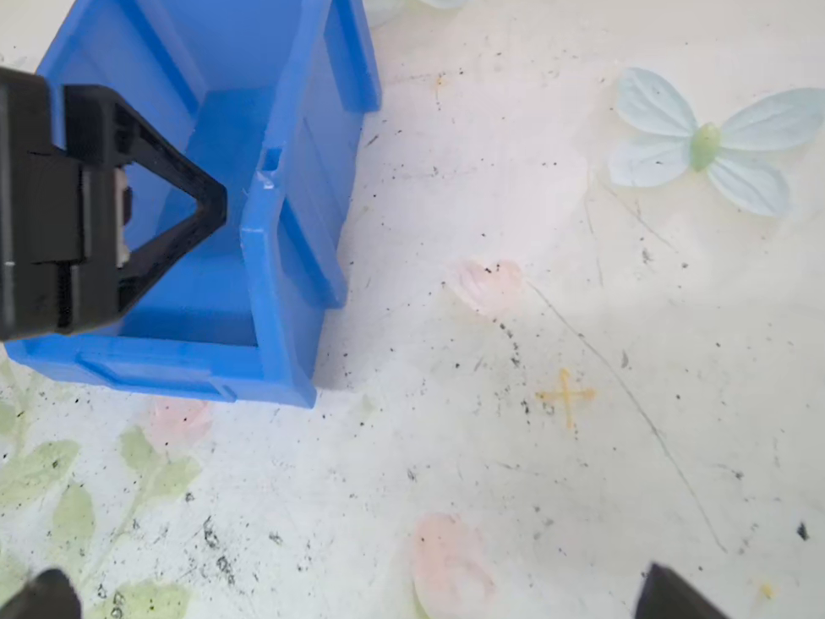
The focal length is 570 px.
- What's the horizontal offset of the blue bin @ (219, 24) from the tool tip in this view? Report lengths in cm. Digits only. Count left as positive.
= 8.4
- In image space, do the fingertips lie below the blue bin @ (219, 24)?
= yes
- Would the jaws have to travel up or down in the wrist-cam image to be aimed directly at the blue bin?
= up
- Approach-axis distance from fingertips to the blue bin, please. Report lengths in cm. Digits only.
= 34.2
